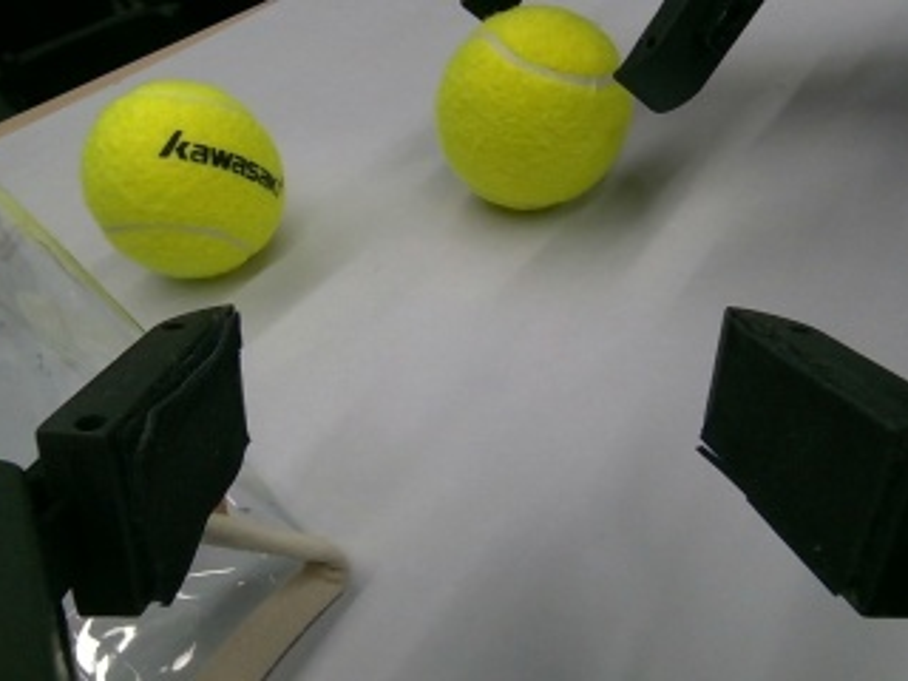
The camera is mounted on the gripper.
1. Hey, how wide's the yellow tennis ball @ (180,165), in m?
From the image, the width of the yellow tennis ball @ (180,165) is estimated at 0.061 m.
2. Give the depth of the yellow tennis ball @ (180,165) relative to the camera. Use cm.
The estimated depth of the yellow tennis ball @ (180,165) from the camera is 18.7 cm.
